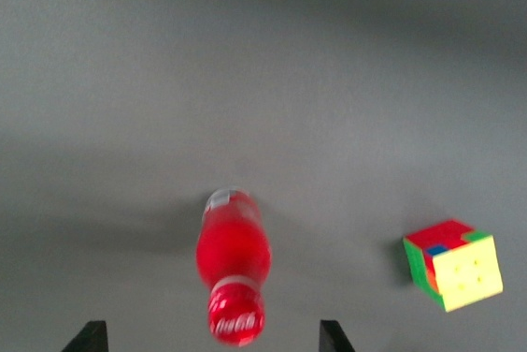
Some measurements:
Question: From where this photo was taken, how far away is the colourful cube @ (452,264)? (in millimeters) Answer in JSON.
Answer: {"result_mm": 324}

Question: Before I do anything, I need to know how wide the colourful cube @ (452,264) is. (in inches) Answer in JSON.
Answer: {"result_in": 3.3}

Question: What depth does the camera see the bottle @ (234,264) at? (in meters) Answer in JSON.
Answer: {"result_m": 0.208}

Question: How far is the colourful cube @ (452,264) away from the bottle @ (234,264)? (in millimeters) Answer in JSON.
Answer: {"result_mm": 231}

